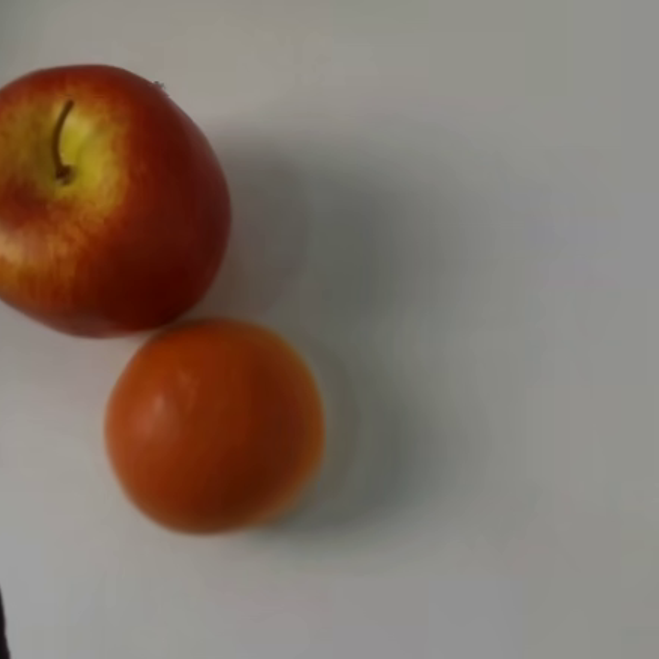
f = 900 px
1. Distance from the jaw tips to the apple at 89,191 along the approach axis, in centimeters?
approximately 14.7 centimeters
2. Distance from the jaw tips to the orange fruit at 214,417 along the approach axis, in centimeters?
approximately 12.5 centimeters
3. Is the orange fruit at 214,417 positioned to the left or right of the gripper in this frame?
left
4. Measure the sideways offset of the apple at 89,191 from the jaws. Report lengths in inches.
left: 2.7 inches
